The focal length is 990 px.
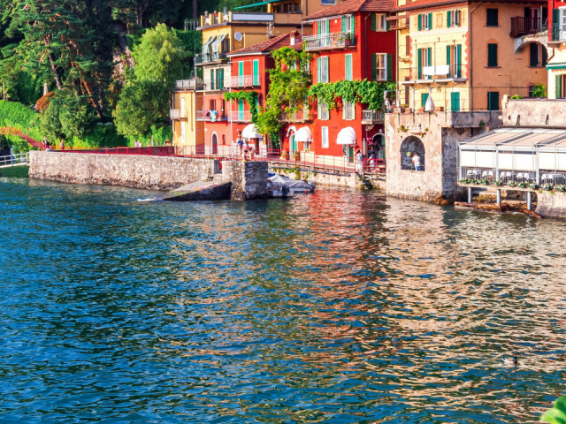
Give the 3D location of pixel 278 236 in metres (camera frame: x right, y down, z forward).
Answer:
(-0.24, 0.99, 41.37)

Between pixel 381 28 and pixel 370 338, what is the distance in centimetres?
3882

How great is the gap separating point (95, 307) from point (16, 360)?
18.5 feet

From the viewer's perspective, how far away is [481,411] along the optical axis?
59.1 feet

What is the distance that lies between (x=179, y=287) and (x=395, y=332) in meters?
9.39

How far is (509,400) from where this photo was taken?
18553 millimetres

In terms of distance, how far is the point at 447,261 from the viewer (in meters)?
33.9

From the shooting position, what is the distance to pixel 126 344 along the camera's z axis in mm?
24349

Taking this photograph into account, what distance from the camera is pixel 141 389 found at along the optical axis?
20513 mm

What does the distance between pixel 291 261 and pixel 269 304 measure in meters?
6.86

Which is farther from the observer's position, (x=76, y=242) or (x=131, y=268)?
(x=76, y=242)

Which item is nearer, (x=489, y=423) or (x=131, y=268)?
(x=489, y=423)

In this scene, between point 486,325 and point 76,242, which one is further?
point 76,242

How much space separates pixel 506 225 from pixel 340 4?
25.0 m

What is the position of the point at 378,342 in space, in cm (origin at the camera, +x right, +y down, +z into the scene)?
(220, 302, 2343)

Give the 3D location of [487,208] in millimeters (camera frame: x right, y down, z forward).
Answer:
(9686, -183, 47924)

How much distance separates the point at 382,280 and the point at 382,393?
459 inches

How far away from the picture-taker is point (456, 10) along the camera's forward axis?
52694 mm

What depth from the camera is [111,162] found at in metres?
69.5

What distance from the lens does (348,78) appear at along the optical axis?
60.4 m

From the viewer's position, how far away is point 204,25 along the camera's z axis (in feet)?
246

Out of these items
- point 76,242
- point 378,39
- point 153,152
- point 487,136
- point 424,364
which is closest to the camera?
point 424,364

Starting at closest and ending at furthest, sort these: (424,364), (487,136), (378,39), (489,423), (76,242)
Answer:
(489,423), (424,364), (76,242), (487,136), (378,39)
